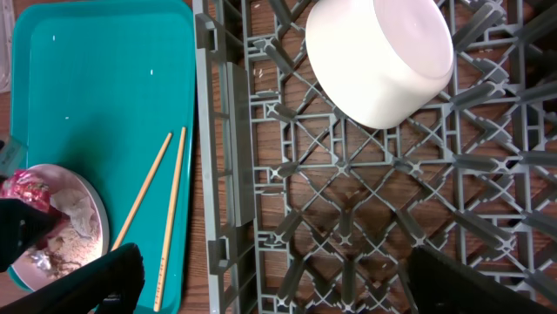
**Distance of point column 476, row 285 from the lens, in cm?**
6.5

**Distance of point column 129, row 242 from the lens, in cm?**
37.5

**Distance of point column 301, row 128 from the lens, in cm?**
30.5

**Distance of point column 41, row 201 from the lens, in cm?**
36.6

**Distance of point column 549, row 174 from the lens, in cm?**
24.2

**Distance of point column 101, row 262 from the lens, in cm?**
7.6

